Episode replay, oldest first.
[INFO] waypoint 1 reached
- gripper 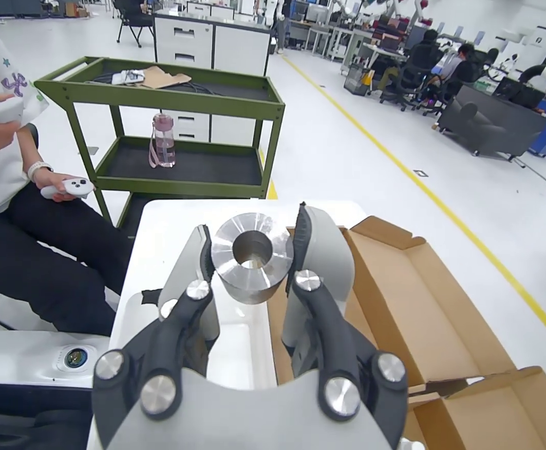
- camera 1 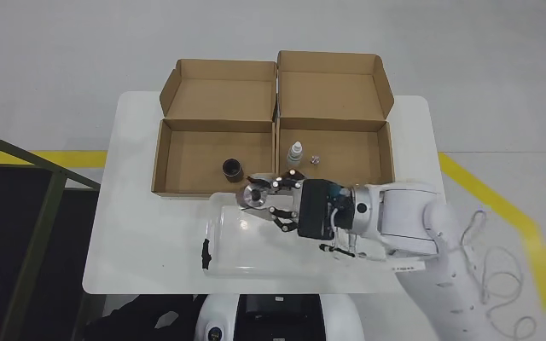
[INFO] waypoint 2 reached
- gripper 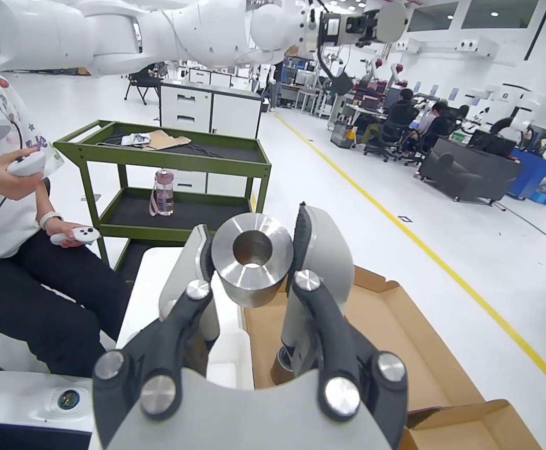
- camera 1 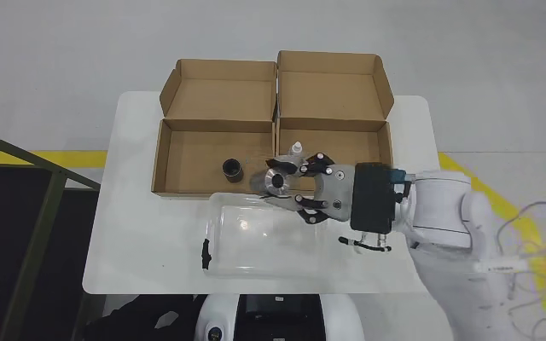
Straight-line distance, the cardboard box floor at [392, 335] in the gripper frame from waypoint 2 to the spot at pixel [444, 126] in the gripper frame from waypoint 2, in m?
4.101
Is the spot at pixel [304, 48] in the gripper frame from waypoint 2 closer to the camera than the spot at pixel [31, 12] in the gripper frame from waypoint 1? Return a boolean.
true
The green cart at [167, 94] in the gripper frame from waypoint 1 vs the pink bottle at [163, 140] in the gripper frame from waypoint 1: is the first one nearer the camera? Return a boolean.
true
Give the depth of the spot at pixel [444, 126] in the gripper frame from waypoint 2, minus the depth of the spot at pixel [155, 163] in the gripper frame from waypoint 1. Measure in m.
2.525
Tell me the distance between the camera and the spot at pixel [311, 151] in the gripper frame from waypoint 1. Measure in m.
2.231
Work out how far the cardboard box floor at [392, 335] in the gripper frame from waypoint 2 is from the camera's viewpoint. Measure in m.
0.557
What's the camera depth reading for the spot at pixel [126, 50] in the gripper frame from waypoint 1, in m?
3.304
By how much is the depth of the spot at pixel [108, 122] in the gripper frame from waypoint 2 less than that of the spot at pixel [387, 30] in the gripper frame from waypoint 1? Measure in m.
2.856
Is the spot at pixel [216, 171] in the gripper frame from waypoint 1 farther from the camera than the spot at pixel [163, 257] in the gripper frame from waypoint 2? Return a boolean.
true
